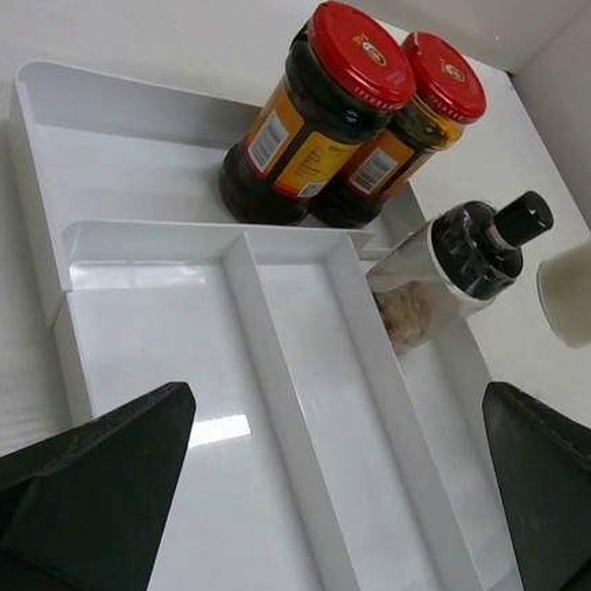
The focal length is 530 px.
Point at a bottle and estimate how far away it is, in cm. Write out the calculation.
Location: (452, 266)
Edge pixels: (378, 309), (549, 211)
Apparent size = √((549 - 378)² + (309 - 211)²) = 197 px
Physical size ≈ 12.2 cm
Depth = focal length · physical size / apparent size = 530 · 12.2 / 197 = 32.8 cm
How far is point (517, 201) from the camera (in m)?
0.292
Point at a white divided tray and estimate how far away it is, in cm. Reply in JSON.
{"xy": [337, 524], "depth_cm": 27.0}
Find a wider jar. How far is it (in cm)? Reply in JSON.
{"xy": [346, 81], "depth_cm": 26.2}
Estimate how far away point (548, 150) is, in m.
0.811
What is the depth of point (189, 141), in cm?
35.6
